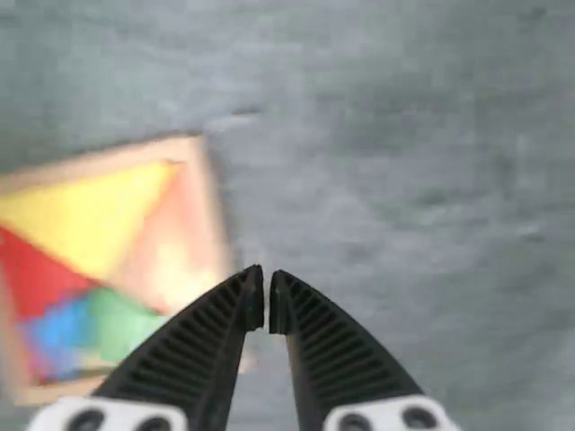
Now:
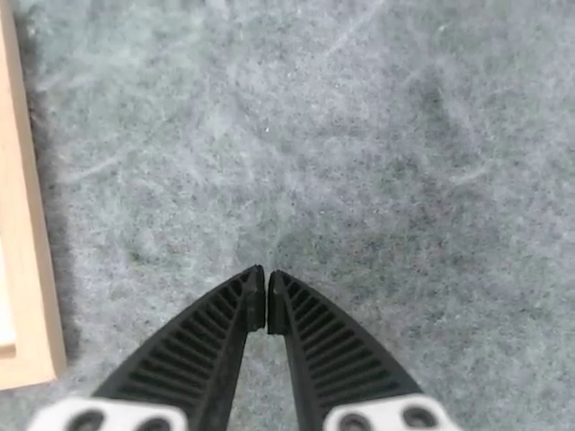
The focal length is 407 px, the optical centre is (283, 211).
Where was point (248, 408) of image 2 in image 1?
hidden
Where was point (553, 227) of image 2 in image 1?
out of view
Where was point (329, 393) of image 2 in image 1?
on the gripper
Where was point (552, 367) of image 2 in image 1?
out of view
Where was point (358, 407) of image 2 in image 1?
on the gripper
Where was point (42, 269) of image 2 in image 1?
hidden
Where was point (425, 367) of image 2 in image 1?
[480, 351]
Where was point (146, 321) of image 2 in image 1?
hidden
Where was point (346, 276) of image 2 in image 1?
[422, 291]
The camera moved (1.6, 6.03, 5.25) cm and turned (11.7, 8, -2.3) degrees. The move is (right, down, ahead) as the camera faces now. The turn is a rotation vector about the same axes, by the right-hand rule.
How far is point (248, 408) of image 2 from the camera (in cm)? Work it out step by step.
Match in image 1: hidden, so can't triangulate
Estimated depth ≈ 14.2 cm
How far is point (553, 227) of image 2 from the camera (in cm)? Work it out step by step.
Match in image 1: out of view, so can't triangulate
Estimated depth ≈ 15.3 cm
